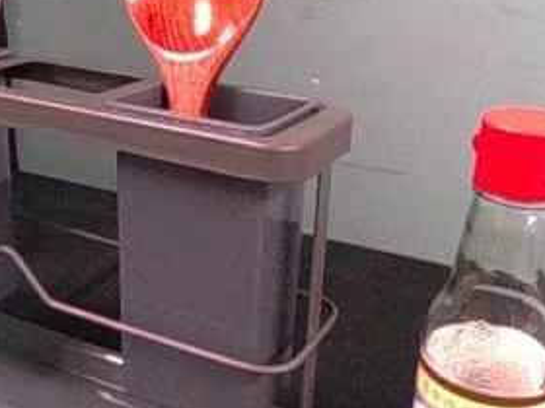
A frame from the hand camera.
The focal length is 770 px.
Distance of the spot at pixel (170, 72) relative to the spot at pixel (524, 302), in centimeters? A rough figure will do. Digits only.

15

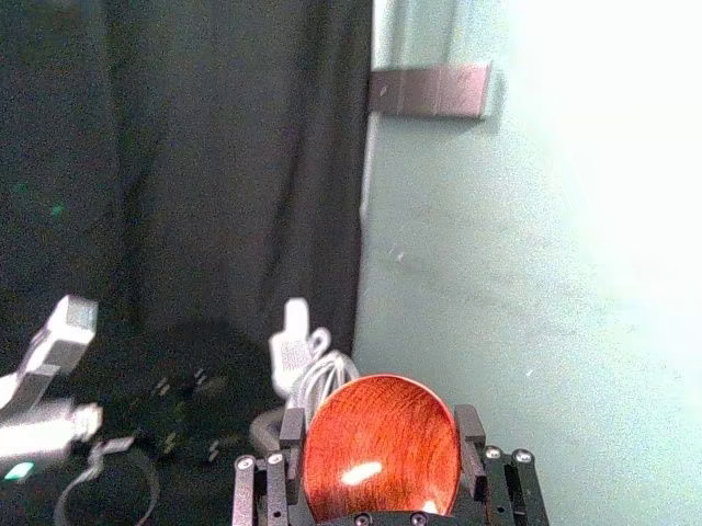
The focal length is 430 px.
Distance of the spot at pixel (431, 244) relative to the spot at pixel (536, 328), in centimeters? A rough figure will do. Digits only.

26

